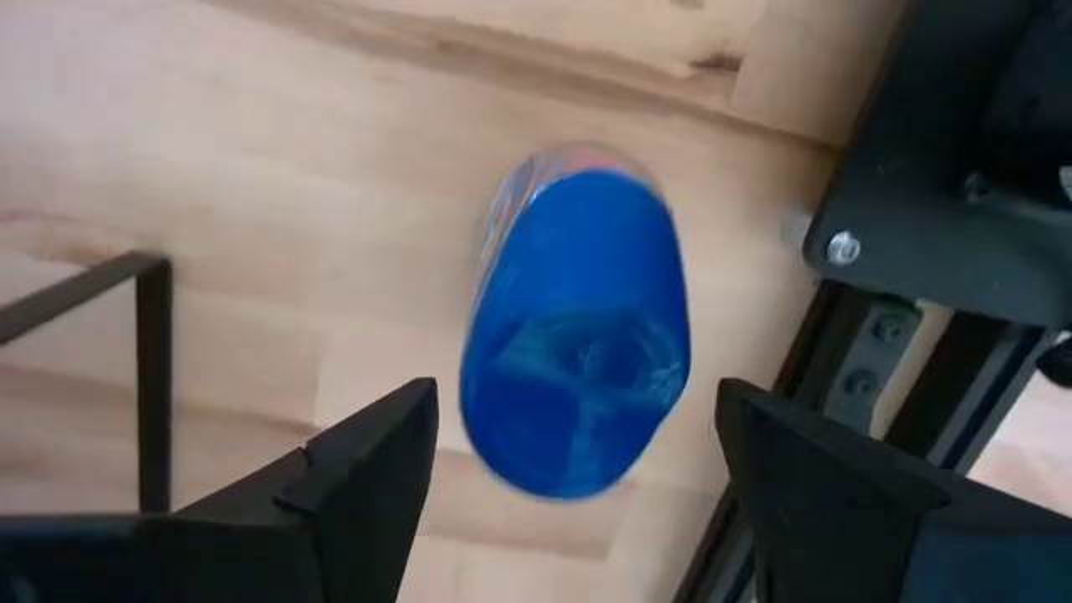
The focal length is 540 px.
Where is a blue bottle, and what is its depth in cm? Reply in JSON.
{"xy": [575, 335], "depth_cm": 8.9}
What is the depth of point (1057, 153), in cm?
13.2
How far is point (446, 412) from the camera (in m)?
0.198
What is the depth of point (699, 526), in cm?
22.5
